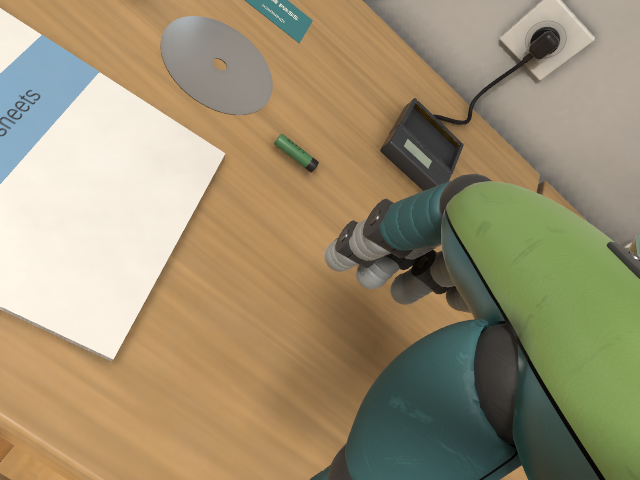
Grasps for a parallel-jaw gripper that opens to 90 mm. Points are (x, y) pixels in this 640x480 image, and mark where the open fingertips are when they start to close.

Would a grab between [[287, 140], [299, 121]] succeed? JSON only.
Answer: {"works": false, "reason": "misses"}

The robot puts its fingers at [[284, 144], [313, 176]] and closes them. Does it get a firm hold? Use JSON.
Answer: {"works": false, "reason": "finger_hits_object"}

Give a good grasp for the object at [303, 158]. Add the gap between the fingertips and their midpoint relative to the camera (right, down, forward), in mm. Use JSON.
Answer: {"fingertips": [[285, 176], [302, 136]], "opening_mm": 61, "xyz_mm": [-26, -85, 528]}

